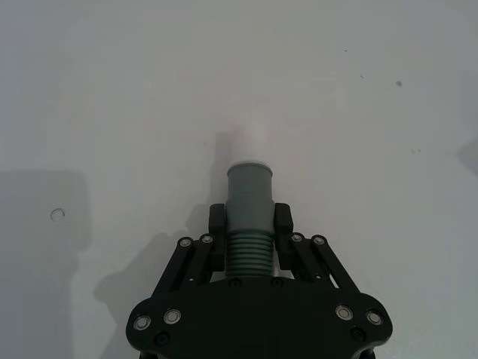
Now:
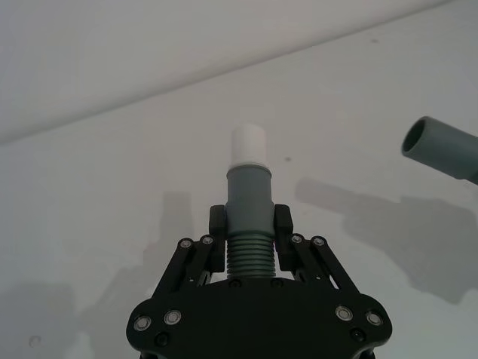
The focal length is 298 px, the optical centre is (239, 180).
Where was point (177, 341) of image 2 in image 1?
on the gripper
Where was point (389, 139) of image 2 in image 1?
out of view
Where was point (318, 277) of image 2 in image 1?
on the gripper
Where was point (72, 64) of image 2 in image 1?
out of view
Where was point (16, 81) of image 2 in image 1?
out of view
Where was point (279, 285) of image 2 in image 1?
on the gripper
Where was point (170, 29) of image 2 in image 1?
out of view
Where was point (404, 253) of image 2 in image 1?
out of view
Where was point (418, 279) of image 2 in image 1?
out of view
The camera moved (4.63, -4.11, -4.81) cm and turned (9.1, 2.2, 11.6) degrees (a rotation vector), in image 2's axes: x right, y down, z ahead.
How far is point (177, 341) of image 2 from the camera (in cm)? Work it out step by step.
Match in image 1: it moves with the camera, so can't triangulate
Depth ≈ 8.7 cm
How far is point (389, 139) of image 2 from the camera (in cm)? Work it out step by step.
Match in image 1: out of view, so can't triangulate
Depth ≈ 30.1 cm
